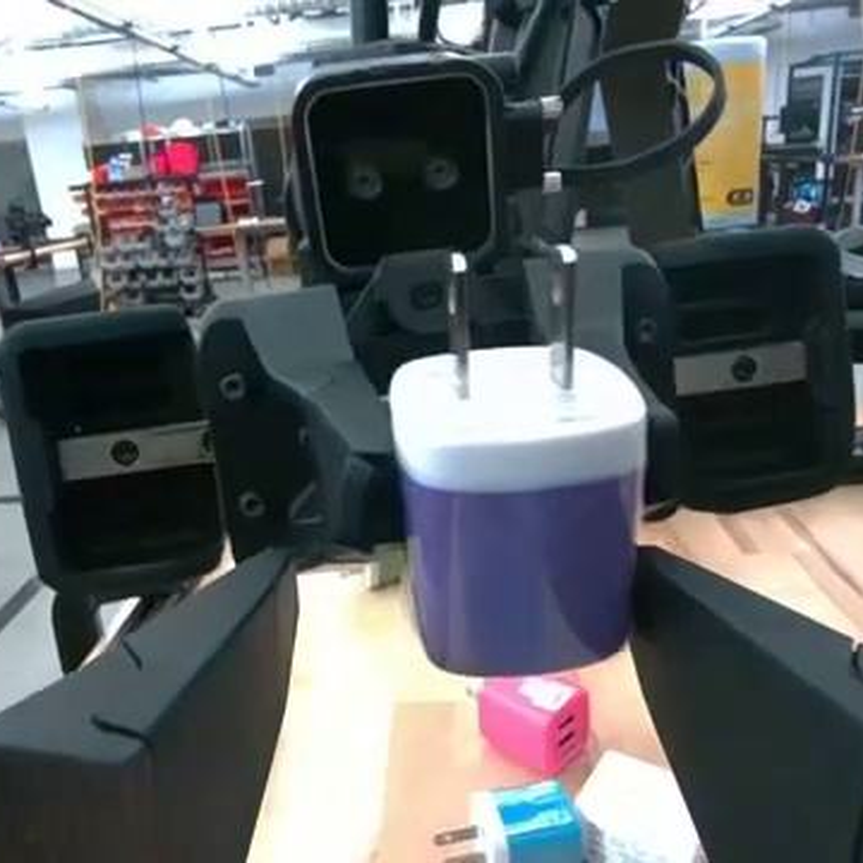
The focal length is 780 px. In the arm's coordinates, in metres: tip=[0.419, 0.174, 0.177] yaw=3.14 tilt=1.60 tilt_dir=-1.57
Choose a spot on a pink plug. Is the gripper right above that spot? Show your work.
Pink plug: pixel (535, 708)
Going straight down, the gripper lands at: (466, 573)
Gap right in the picture ≈ 0.031 m
Gap up in the picture ≈ 0.178 m (as if seen from straight overhead; perspective puts the point's pixel below the landing spot)
Picture right, in the arm's axes = (cos(yaw), sin(yaw)) = (cos(3.14), sin(3.14)) = (-1.000, 0.002)
Picture up, in the arm's axes = (-sin(yaw), cos(yaw)) = (-0.002, -1.000)
Move = gap right · picture right + gap up · picture up = 0.031 · (-1.000, 0.002) + 0.178 · (-0.002, -1.000) = (-0.031, -0.178) m
Goal = tip + move = (0.419, 0.174) + (-0.031, -0.178) = (0.388, -0.004) m
Length of the move = √((-0.031)² + (-0.178)²) = 0.181 m
Lined up (within 0.02 m)? 0.181 ≥ 0.02, so no
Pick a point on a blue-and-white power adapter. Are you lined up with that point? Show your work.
Blue-and-white power adapter: pixel (523, 823)
Going straight down, the gripper lands at: (466, 573)
Gap right in the picture ≈ 0.017 m
Gap up in the picture ≈ 0.122 m (as if seen from straight overhead; perspective puts the point's pixel below the landing spot)
Picture right, in the arm's axes = (cos(yaw), sin(yaw)) = (cos(3.14), sin(3.14)) = (-1.000, 0.002)
Picture up, in the arm's axes = (-sin(yaw), cos(yaw)) = (-0.002, -1.000)
Move = gap right · picture right + gap up · picture up = 0.017 · (-1.000, 0.002) + 0.122 · (-0.002, -1.000) = (-0.017, -0.122) m
Goal = tip + move = (0.419, 0.174) + (-0.017, -0.122) = (0.402, 0.052) m
Length of the move = √((-0.017)² + (-0.122)²) = 0.123 m
Lined up (within 0.02 m)? 0.123 ≥ 0.02, so no
